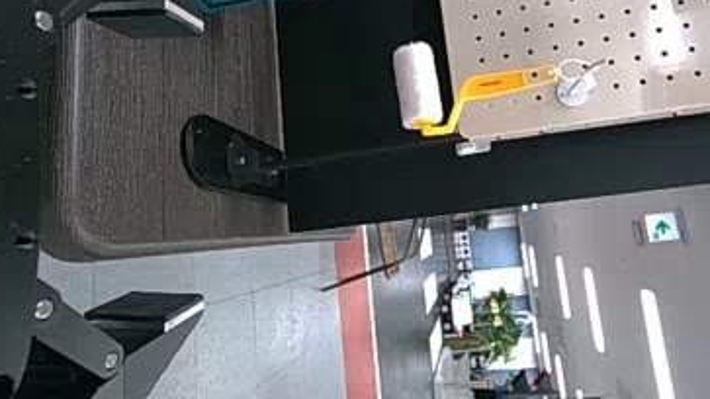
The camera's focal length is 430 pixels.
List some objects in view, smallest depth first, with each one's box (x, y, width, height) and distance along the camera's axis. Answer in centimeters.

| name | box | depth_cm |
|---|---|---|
| yellow paint roller | [393, 43, 166, 94] | 42.1 |
| white hook | [555, 59, 51, 49] | 48.3 |
| green exit sign | [643, 211, 40, 33] | 302.2 |

